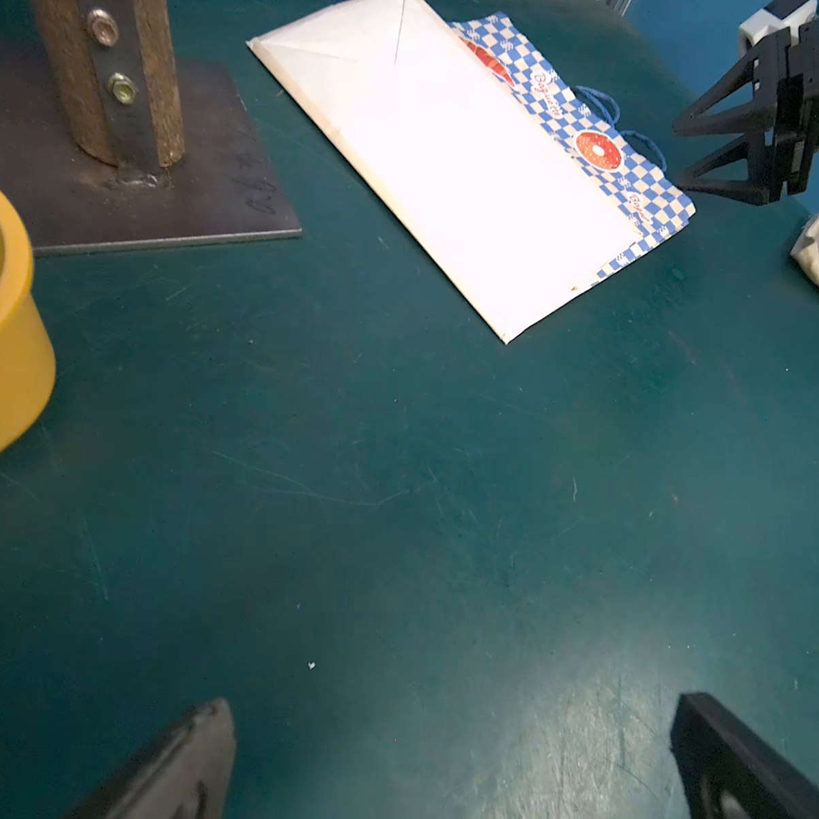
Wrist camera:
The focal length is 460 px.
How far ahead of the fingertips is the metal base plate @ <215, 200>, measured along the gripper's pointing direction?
Around 20.8 cm to go.

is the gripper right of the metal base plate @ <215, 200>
yes

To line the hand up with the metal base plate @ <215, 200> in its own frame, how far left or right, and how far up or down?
Move 12.7 cm to the left and 8.2 cm up.

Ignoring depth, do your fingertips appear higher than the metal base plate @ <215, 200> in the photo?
No.

